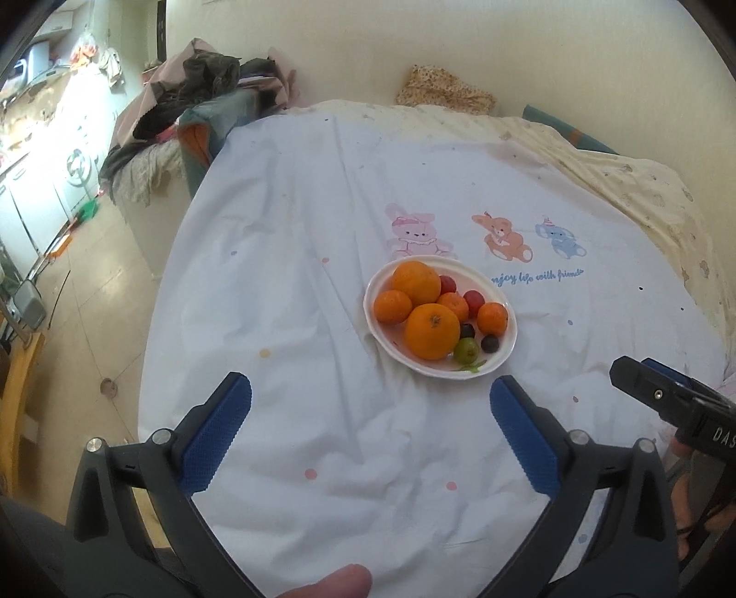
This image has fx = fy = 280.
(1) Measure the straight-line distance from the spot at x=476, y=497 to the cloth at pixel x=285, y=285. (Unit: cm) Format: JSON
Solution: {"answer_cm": 31.4}
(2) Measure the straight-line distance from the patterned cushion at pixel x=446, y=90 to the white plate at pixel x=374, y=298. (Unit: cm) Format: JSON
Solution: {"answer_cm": 159.3}
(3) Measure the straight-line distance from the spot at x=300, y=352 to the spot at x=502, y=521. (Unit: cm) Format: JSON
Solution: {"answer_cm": 26.2}
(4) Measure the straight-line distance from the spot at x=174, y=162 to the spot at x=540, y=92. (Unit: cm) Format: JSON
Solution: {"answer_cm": 179.8}
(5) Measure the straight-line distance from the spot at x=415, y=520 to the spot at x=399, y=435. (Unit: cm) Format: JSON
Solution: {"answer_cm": 8.6}
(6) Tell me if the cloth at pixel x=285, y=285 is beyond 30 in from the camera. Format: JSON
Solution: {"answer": false}
